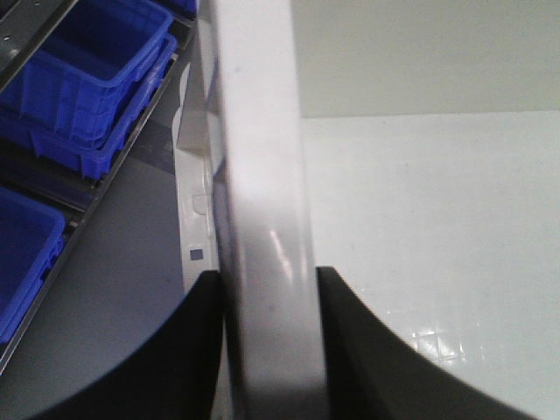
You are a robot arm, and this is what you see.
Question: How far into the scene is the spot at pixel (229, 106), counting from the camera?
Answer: Close to 3.3 inches.

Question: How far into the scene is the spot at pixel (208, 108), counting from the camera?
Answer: Close to 4.2 inches.

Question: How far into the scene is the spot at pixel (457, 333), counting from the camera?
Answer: Close to 12.4 inches.

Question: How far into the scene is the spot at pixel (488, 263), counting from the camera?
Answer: Close to 12.9 inches.

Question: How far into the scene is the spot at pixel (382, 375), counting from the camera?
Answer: Close to 2.8 inches.

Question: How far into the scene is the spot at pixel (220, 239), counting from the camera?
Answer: Close to 4.1 inches.

